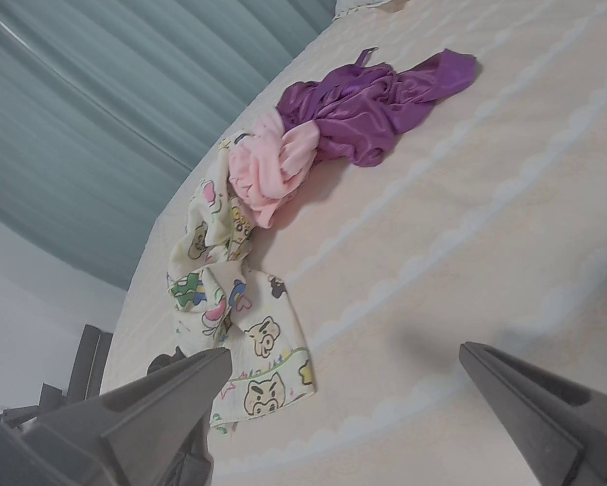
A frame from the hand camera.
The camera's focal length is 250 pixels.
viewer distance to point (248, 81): 134.4 centimetres
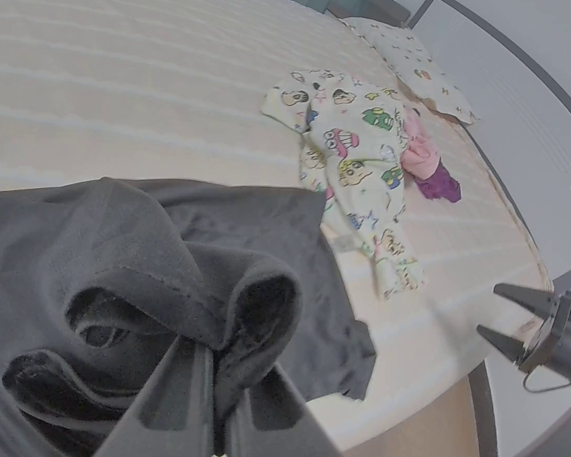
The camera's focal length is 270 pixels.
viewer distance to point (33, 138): 17.6 centimetres
